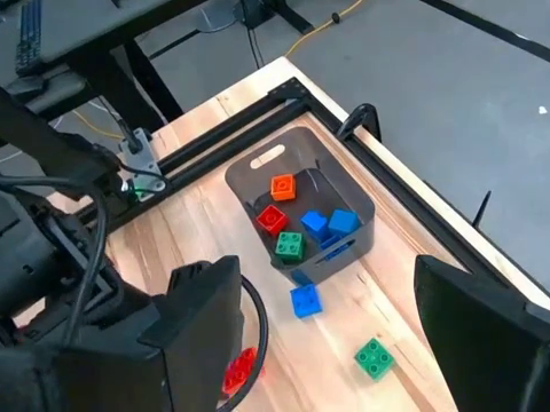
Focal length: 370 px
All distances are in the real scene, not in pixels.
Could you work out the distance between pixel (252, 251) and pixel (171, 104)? 114.0 centimeters
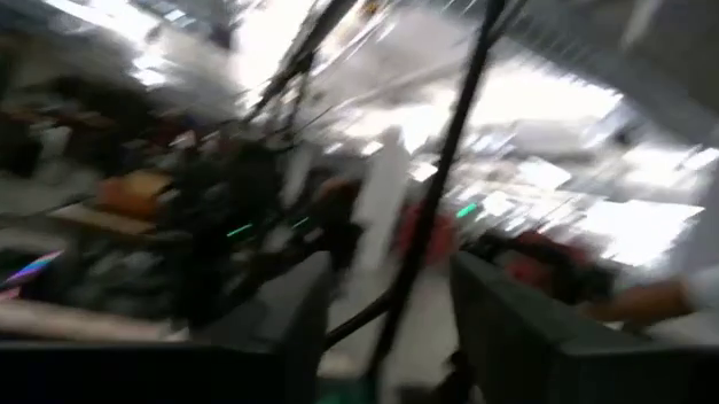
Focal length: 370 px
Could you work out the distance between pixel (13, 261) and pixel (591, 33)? 364.0 centimeters
